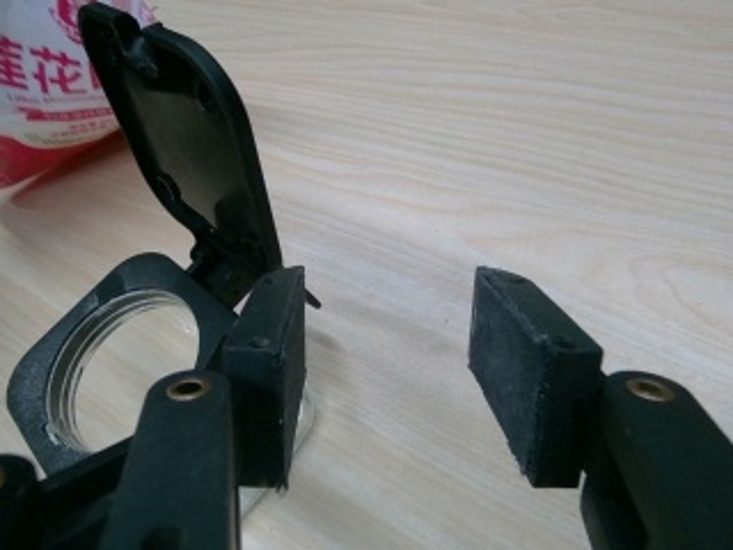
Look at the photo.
Question: What distance is the spot at pixel (342, 184) from the camera at? (in mm) A rough figure will do. Leave out the unit.
Answer: 291

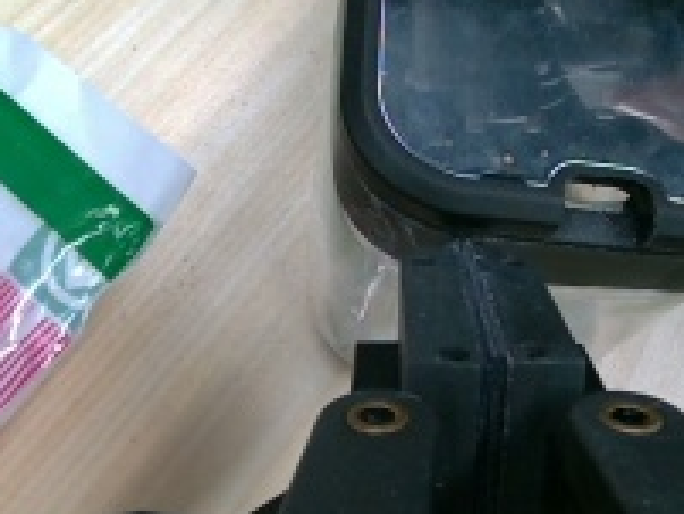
Question: What distance is the spot at pixel (83, 49) from the camera at? (in mm) A rough figure will do. Leave out the unit.
Answer: 204

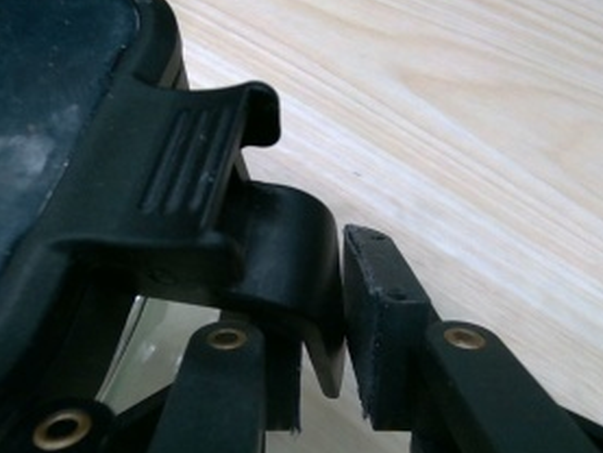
Question: What distance is the spot at pixel (310, 72) from the camera at? (in mm) A rough figure will do. Leave out the unit.
Answer: 176

